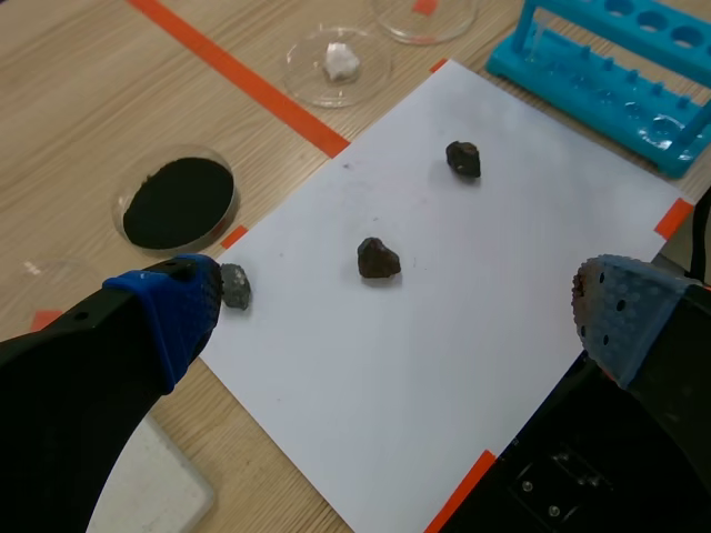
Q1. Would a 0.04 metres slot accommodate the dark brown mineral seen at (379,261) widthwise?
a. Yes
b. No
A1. a

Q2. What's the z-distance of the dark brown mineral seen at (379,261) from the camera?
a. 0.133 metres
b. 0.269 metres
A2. b

